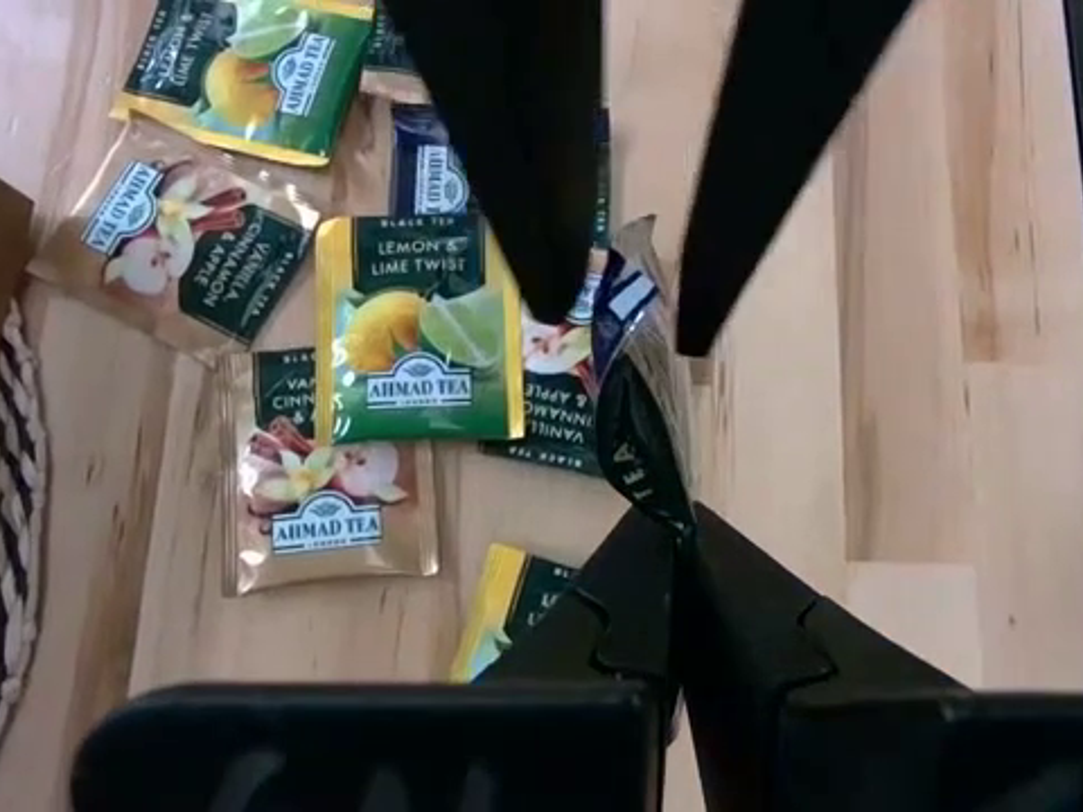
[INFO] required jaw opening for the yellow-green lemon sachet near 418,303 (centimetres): 6.5
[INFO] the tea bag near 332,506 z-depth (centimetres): 22.5
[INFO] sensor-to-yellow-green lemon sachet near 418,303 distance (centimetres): 23.5
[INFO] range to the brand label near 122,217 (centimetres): 23.9
